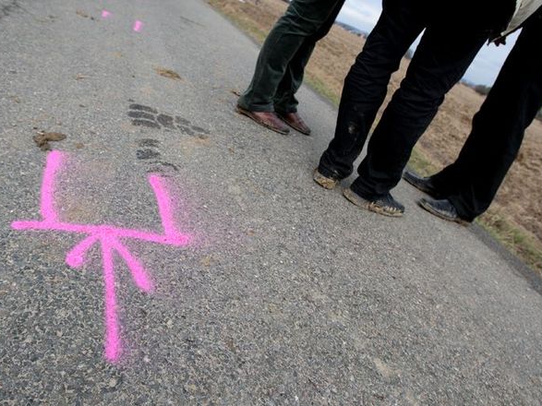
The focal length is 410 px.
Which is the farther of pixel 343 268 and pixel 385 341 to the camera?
pixel 343 268

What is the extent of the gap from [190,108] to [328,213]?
145cm

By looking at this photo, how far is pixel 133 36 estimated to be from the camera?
477cm

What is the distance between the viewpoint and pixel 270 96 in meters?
3.20

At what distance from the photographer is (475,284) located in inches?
93.1

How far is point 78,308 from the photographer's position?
1268 millimetres

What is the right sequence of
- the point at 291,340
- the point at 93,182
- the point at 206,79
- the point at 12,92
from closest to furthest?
the point at 291,340, the point at 93,182, the point at 12,92, the point at 206,79

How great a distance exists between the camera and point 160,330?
4.22ft

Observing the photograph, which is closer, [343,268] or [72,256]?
[72,256]

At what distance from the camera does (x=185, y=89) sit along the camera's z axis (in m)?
3.50

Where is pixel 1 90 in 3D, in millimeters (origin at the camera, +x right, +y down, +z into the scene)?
(-1569, -653, 2376)

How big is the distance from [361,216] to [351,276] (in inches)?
26.3

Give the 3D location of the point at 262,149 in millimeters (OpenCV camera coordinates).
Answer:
(-58, -374, 2864)

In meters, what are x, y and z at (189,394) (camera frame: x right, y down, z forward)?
(-0.23, 0.54, 1.14)

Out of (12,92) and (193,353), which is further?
(12,92)

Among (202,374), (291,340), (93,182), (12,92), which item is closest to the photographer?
(202,374)

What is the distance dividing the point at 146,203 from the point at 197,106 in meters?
1.56

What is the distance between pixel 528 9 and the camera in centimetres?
186

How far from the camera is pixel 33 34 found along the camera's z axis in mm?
3500

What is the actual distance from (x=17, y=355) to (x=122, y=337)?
0.27 m

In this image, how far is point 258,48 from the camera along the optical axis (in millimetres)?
7361

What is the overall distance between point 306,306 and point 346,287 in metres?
0.29

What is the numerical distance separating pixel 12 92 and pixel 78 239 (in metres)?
1.42
